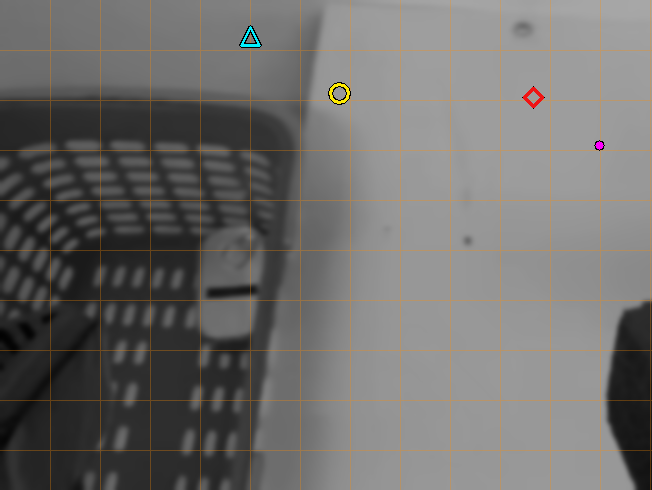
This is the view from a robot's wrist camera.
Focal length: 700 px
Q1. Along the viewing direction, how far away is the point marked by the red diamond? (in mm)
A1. 540 mm

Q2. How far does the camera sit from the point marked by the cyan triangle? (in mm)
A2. 646 mm

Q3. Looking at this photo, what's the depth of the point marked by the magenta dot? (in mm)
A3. 514 mm

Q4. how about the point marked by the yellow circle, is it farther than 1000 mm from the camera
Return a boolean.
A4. false

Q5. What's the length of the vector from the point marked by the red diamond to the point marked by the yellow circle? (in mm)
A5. 155 mm

